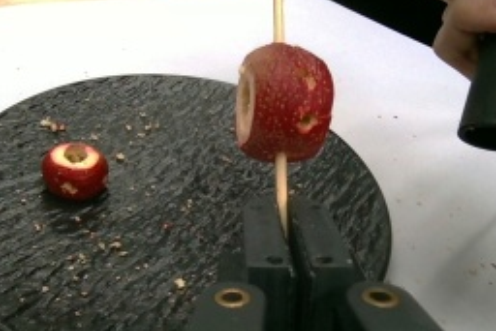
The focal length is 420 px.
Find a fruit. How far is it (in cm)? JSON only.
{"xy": [285, 78], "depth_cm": 8.3}
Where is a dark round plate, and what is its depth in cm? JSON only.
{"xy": [62, 270], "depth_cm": 16.7}
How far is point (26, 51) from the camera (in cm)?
32.0
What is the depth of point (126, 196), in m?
0.21
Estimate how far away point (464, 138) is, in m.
0.14
